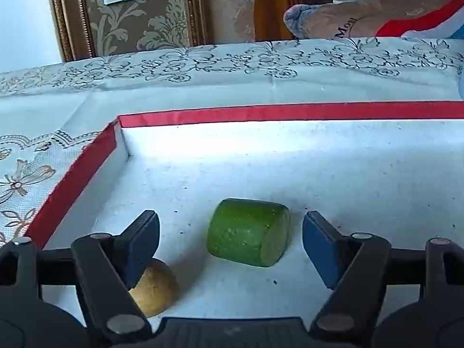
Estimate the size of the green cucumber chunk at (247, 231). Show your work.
Actual span ≈ 3.1 cm
Opposite edges: (243, 263), (252, 200)
Span in the image = √((252 - 243)² + (263 - 200)²) = 64 px
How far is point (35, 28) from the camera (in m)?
0.727
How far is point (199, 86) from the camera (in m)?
0.381
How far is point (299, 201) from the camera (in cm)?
20.9
